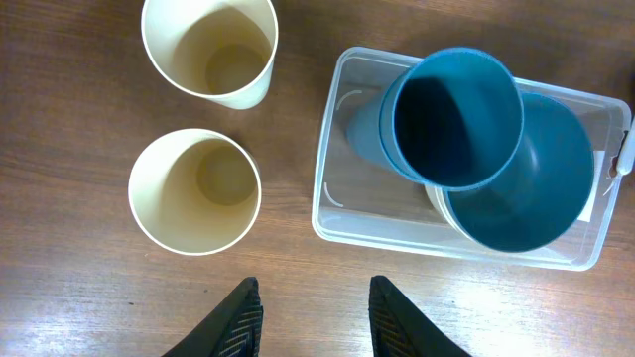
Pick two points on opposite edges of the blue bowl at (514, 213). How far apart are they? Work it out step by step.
Actual size ≈ 16.2 cm
Opposite edges: (481, 243), (578, 120)
Apparent size = √((578 - 481)² + (243 - 120)²) = 157 px
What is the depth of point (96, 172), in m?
0.38
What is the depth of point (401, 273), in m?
0.43
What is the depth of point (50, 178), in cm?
37.0
